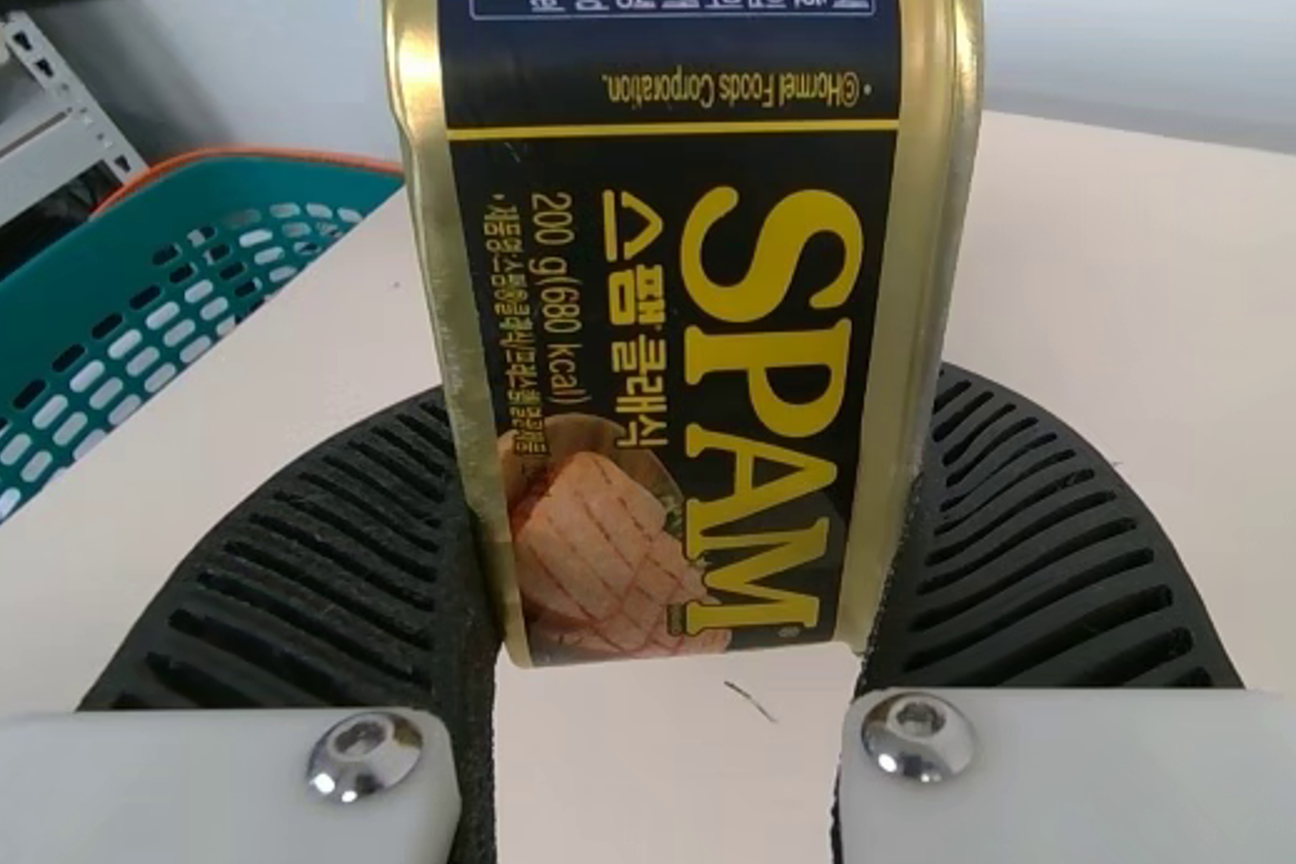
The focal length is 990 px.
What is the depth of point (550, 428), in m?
0.09
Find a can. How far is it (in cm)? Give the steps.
Pixel: (680, 260)
Opposite edges: (423, 275), (956, 249)
Size in the image = √((956 − 423)² + (275 − 249)²) = 534 px
Physical size ≈ 4.6 cm
Depth = focal length × physical size ÷ size in the image = 990 × 4.6 ÷ 534 = 8.5 cm
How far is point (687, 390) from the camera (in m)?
0.09
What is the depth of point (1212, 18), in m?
0.44
